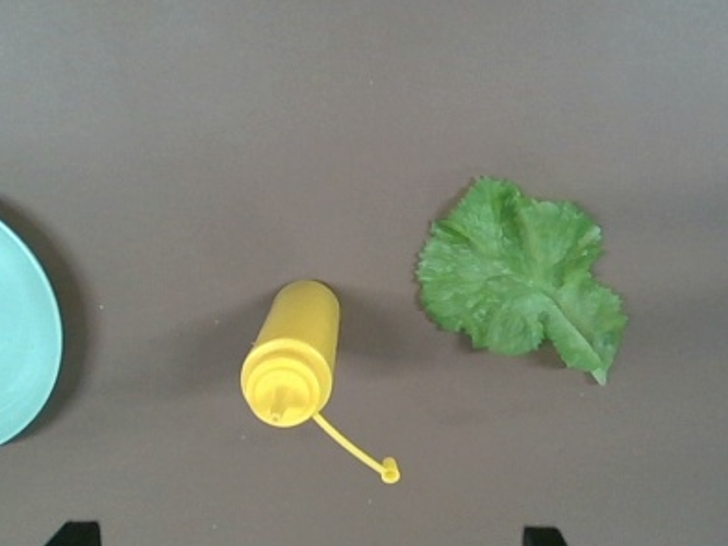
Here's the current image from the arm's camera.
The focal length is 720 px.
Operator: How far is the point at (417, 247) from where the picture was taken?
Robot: Roughly 494 mm.
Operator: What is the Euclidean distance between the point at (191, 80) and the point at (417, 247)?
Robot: Roughly 185 mm.
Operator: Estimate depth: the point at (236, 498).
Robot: Roughly 540 mm.
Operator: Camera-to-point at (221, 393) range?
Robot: Roughly 519 mm.
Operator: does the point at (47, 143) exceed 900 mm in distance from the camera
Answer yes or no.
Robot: No.
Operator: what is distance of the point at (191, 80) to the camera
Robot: Roughly 466 mm.
